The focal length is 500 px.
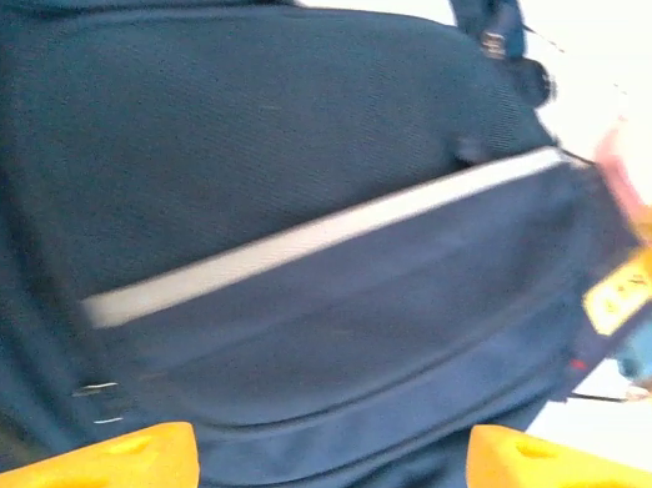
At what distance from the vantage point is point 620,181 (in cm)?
42.0

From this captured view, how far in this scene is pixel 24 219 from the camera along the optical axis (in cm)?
14.8

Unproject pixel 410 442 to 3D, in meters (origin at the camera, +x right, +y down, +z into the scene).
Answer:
(0.034, 0.079, 0.193)

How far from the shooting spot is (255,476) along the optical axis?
0.17 meters

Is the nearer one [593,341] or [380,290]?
[380,290]

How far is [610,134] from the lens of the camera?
17.74 inches

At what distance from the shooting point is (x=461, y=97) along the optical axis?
23.7 centimetres

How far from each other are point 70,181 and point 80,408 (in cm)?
7.2

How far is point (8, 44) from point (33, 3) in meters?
0.02

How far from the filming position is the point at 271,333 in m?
0.17

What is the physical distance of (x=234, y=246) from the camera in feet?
0.56

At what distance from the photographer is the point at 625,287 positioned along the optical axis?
0.39m

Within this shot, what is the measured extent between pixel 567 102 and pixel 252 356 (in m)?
0.39

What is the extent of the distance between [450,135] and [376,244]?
0.226ft

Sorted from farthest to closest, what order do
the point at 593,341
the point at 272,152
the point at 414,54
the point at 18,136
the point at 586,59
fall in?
1. the point at 586,59
2. the point at 593,341
3. the point at 414,54
4. the point at 272,152
5. the point at 18,136

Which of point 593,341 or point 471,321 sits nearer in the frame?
point 471,321

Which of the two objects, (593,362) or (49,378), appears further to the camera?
(593,362)

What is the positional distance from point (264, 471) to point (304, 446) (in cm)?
1.6

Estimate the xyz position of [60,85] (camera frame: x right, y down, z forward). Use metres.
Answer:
(-0.083, -0.050, 0.156)

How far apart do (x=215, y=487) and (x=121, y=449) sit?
99 mm

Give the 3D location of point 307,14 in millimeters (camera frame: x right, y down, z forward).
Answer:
(-8, -95, 209)

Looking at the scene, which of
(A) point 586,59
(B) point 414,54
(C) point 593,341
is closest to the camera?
(B) point 414,54

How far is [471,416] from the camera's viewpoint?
206mm
